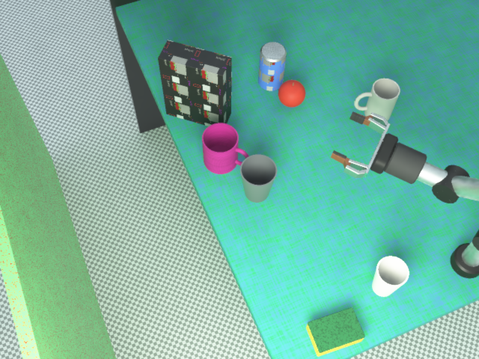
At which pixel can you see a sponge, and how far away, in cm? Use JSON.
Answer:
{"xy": [334, 331], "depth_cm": 121.0}

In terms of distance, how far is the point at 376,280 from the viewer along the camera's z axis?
1.24 meters

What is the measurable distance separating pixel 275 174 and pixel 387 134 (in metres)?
0.26

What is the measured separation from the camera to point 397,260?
48.61 inches

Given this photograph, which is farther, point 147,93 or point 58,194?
point 147,93

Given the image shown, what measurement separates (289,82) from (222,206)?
36.6cm

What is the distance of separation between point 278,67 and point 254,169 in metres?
0.28

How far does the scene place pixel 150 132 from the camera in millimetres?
2260

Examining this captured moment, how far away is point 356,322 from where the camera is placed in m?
1.22

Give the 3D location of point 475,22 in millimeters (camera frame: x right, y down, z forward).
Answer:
(679, -451, 1697)

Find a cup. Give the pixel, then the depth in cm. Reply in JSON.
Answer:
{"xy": [390, 274], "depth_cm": 128.5}

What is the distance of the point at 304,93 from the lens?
4.932 ft

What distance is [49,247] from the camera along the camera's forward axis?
4.058 feet

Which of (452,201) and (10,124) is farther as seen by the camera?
(10,124)

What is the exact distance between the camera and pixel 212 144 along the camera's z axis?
1456mm

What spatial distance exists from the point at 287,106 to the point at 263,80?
0.305 feet

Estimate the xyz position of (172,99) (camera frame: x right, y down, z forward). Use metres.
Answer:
(-0.165, -0.198, 1.451)

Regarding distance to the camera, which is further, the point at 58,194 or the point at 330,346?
the point at 58,194

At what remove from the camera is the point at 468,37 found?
166.9 cm
